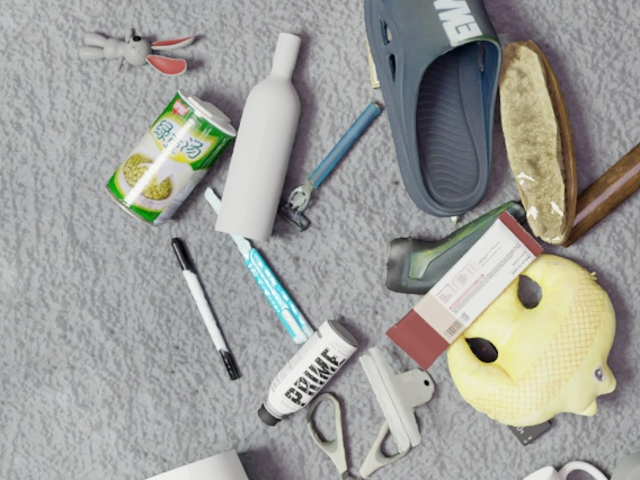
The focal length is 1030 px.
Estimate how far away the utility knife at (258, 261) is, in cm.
100.5
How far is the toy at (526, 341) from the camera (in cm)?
96.4
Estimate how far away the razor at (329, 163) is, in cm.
99.3
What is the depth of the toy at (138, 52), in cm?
99.5
